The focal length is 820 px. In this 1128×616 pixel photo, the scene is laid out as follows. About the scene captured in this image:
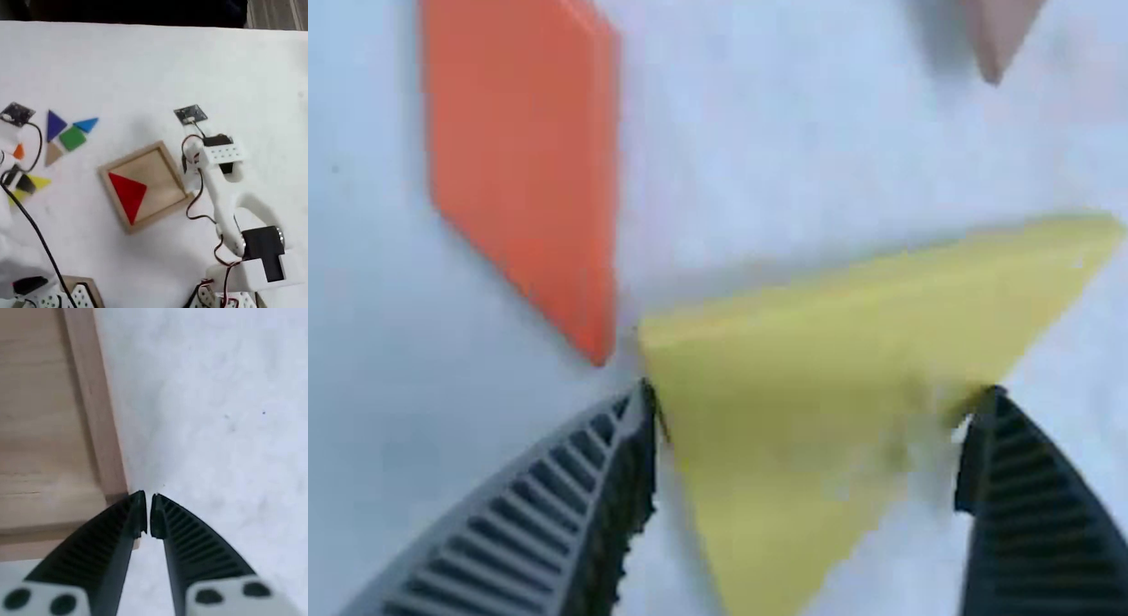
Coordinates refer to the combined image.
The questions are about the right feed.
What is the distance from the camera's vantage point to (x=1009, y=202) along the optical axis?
121mm

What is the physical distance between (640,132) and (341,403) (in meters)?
0.072

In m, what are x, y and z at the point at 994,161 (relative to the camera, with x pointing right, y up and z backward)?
(0.040, 0.021, -0.119)

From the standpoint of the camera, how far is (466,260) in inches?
5.19

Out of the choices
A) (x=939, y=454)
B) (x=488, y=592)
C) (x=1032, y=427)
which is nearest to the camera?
(x=488, y=592)

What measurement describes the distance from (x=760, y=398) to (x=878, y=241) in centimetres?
3.0

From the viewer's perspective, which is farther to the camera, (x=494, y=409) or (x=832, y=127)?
(x=494, y=409)

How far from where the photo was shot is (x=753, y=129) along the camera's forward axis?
0.120 metres

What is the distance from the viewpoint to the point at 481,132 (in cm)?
11.4

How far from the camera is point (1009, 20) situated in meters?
0.101

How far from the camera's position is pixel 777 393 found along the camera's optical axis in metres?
0.117

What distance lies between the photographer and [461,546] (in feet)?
0.305

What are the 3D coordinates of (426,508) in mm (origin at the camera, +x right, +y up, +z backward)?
(-53, -36, -150)

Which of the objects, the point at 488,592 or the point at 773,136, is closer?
the point at 488,592

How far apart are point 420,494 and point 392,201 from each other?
0.054m

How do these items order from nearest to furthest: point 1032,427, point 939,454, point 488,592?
point 488,592 < point 1032,427 < point 939,454

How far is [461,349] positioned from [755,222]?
0.054 metres

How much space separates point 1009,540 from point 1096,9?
7.1 centimetres

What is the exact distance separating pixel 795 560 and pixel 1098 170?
0.075 m

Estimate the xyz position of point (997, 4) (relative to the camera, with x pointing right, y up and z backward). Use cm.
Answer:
(3.4, 3.7, -10.0)

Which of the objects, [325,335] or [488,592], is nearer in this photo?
[488,592]

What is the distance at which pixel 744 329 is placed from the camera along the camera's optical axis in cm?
11.0

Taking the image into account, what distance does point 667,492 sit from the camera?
0.145 m
